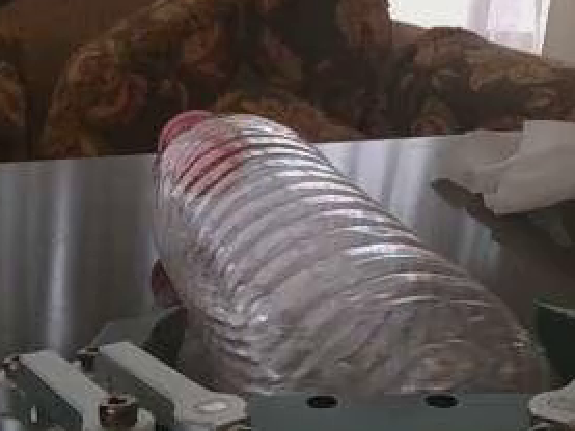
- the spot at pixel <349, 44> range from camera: 1.6 m
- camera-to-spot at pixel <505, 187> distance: 0.4 m
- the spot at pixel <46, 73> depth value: 1.4 m
